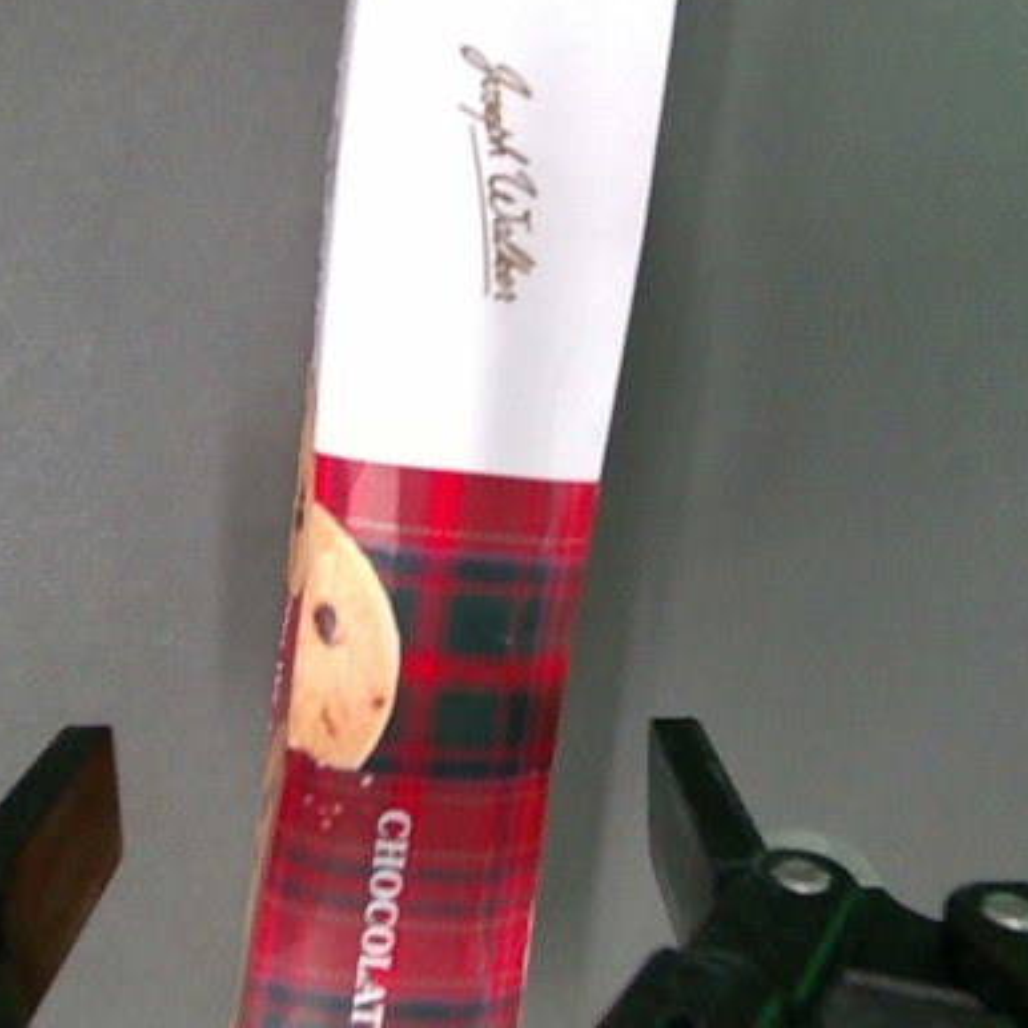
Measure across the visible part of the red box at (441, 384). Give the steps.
Real size ≈ 3.5 cm
Opposite edges: (312, 367), (610, 408)
Size in pixels = sqrt((610 - 312)^2 + (408 - 367)^2) = 301 px
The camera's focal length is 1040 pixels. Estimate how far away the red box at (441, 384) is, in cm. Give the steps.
Depth = focal length * real size / size in pixels = 1040 * 3.5 / 301 = 12.1 cm
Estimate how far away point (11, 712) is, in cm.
21.4
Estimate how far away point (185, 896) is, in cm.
22.3
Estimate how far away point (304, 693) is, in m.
0.123
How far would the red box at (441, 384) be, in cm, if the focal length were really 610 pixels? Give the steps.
Depth = focal length * real size / size in pixels = 610 * 3.5 / 301 = 7.1 cm
